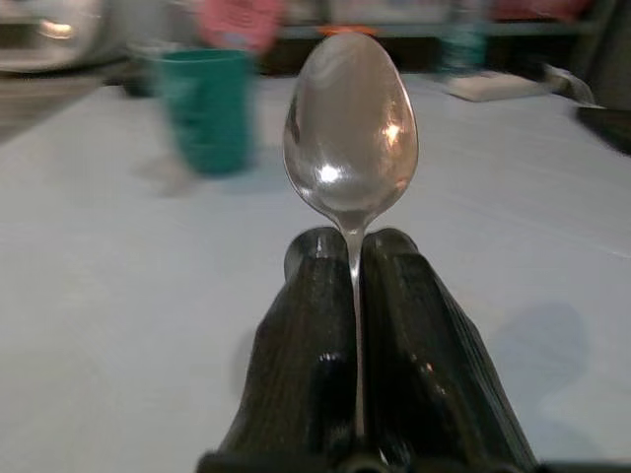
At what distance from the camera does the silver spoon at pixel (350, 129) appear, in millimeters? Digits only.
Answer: 116
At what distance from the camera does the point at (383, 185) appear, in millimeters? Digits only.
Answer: 114
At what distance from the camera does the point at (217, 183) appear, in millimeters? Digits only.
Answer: 345
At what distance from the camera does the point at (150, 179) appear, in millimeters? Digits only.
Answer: 352
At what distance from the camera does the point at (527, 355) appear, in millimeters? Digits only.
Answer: 189
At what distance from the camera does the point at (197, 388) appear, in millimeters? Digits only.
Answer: 174
